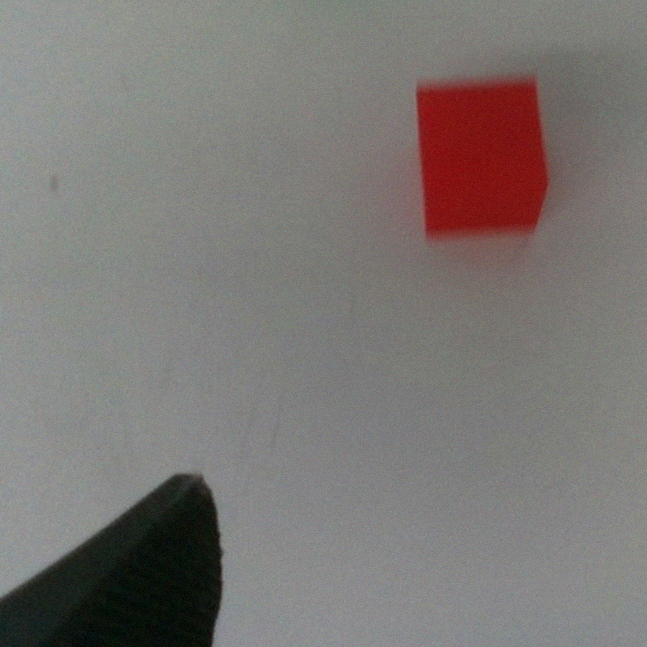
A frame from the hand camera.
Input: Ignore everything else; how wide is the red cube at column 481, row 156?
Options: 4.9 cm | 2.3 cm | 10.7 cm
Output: 4.9 cm
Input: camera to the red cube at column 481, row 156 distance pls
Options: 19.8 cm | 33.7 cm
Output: 33.7 cm
